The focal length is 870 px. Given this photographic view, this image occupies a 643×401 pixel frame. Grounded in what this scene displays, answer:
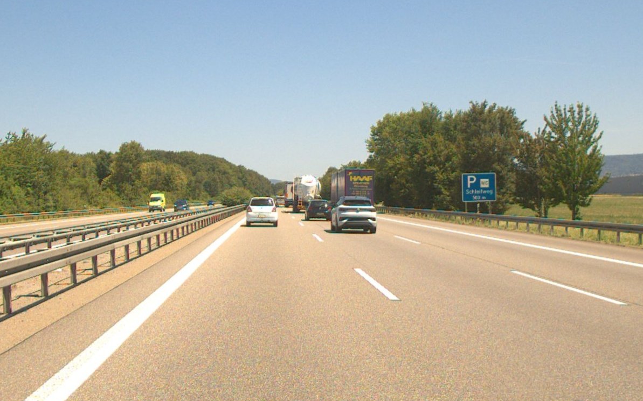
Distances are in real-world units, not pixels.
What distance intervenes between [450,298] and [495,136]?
5981 cm

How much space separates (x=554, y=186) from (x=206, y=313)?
47823mm

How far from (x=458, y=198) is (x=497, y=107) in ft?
27.2

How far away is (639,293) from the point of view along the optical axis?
15099 mm

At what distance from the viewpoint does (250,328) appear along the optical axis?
33.9 feet

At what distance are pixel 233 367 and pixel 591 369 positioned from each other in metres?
3.30

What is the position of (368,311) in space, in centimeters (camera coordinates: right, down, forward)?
(64, 144, 1192)

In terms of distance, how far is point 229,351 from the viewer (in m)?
8.74

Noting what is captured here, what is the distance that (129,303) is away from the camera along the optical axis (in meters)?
12.5

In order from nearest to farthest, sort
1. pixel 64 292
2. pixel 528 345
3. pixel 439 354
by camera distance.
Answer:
1. pixel 439 354
2. pixel 528 345
3. pixel 64 292

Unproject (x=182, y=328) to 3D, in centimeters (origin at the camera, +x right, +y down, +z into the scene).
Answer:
(-163, 144, 1016)

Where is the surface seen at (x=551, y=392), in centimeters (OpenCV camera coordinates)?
(184, 147, 708)

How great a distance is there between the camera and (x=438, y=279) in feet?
56.1

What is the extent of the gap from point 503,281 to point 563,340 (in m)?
7.18

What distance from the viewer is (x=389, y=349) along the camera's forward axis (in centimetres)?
895

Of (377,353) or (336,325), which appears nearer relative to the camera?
(377,353)

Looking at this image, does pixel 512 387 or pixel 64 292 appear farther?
pixel 64 292

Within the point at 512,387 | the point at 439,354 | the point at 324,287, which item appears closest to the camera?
the point at 512,387

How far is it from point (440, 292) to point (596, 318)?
3406mm

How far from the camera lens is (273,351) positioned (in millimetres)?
8625

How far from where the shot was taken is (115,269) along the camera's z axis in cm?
1838

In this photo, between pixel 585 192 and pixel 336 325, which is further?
pixel 585 192

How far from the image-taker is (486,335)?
10.1 m
